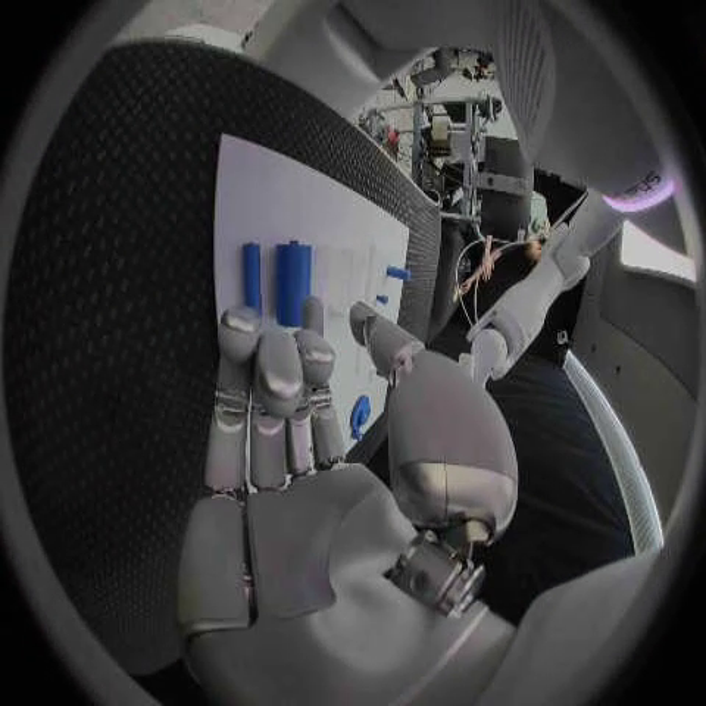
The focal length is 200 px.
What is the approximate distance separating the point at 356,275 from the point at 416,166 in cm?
120.8

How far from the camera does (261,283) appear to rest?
16.2 cm

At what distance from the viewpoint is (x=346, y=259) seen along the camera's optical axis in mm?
249

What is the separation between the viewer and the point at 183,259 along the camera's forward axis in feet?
0.351

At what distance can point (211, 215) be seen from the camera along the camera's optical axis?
0.374 ft

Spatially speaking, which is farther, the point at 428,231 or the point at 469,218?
the point at 469,218

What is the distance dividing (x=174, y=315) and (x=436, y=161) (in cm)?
159.3

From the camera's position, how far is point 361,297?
300 millimetres

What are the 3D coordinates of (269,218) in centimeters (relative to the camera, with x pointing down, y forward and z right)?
(-9.5, 15.2, -7.0)

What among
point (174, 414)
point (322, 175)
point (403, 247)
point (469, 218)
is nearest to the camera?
point (174, 414)

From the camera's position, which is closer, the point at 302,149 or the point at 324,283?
the point at 302,149

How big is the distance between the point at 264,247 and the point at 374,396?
1.172ft

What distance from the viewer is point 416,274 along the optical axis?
50.8 cm

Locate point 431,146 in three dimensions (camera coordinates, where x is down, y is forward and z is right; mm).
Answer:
(-1098, 971, 553)

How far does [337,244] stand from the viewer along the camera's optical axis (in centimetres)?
22.9

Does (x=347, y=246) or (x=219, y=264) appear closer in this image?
(x=219, y=264)

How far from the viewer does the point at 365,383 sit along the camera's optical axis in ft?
1.278

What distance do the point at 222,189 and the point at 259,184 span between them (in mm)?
33

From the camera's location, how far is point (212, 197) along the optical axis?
0.362ft

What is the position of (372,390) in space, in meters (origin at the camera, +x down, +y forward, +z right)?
(0.068, 0.431, 0.054)

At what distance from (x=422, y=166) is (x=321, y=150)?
4.095ft

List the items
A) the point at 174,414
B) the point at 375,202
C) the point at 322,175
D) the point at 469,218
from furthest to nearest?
1. the point at 469,218
2. the point at 375,202
3. the point at 322,175
4. the point at 174,414

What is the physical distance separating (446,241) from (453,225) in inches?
4.29
